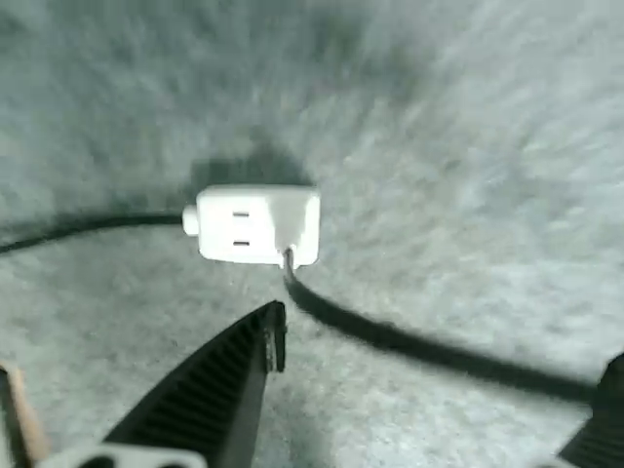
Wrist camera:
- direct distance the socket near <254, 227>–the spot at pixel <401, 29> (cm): 9.5
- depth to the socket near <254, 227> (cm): 17.1
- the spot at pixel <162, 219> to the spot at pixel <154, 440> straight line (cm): 13.0
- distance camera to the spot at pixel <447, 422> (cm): 22.2
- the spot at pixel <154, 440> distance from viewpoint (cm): 7.9
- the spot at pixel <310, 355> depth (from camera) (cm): 21.2
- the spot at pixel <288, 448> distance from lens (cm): 22.5
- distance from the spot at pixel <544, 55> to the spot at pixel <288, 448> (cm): 21.5
